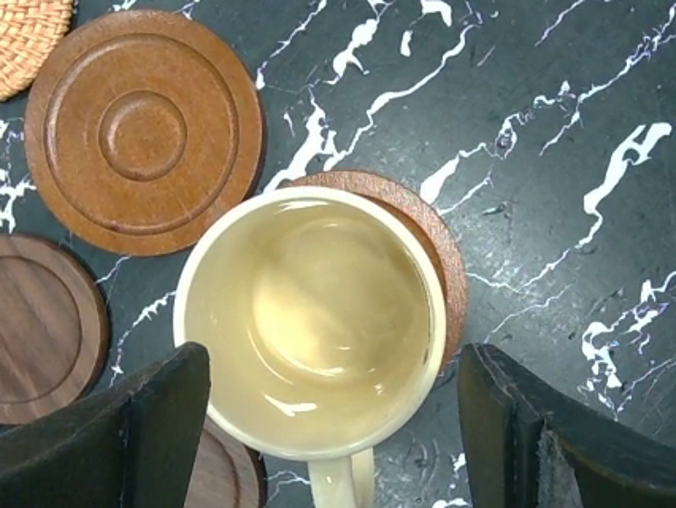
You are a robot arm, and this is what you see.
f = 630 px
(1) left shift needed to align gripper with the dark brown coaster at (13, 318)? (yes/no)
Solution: Yes.
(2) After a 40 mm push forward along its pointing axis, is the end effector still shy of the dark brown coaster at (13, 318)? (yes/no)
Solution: Yes.
